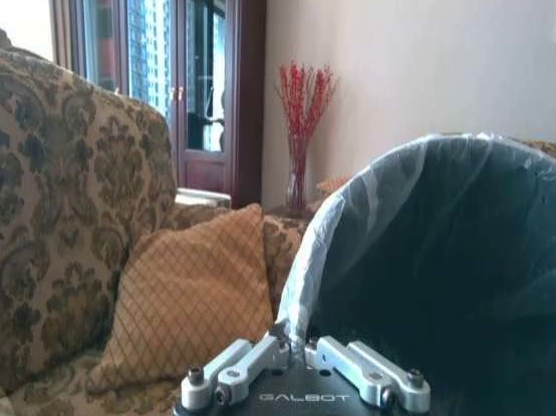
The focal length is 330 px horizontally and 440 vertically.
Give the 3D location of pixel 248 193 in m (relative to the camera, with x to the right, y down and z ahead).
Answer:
(-0.209, -0.075, 2.314)

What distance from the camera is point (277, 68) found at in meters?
2.425

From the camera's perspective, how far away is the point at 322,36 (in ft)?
7.522

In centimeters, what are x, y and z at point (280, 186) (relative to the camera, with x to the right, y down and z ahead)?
(1.9, -12.0, 246.8)

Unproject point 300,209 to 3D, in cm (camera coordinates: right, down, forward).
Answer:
(15.1, 0.4, 219.0)

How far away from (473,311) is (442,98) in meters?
2.058

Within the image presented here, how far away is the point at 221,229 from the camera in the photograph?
968 mm

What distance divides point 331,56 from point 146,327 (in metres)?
1.940

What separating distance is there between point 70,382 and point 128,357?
0.439 ft

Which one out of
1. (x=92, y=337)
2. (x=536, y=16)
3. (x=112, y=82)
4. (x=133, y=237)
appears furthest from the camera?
(x=112, y=82)

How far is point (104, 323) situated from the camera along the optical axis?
86.9 centimetres

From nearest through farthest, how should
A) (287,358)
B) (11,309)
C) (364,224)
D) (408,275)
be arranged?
(287,358) → (364,224) → (408,275) → (11,309)

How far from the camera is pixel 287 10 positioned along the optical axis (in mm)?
2372

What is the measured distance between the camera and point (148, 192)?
1064 millimetres

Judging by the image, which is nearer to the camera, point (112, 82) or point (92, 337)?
point (92, 337)

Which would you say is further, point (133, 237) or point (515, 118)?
point (515, 118)

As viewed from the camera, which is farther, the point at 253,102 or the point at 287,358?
the point at 253,102

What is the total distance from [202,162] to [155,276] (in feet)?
4.782

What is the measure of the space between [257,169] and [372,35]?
3.403ft

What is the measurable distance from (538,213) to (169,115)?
2.345 meters

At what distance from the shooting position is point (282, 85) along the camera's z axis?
2.207 metres

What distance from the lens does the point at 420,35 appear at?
2.073 meters

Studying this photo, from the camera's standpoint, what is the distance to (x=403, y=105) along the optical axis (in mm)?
2129
